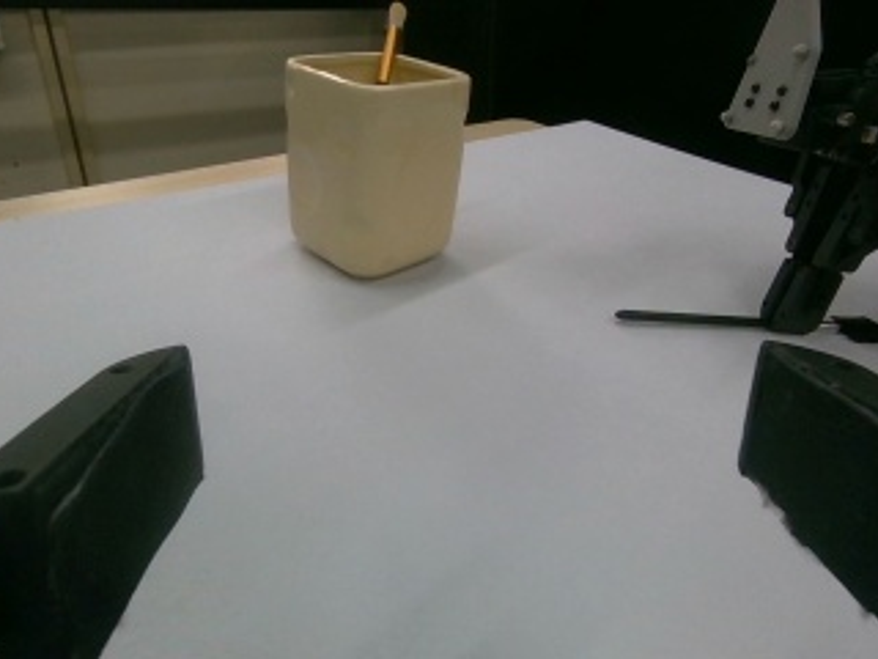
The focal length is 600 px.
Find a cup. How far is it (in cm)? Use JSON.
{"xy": [374, 133], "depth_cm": 29.4}
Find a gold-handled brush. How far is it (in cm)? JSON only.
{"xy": [396, 28], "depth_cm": 35.6}
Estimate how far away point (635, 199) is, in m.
0.50
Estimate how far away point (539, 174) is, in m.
0.53
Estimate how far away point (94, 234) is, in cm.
37.1
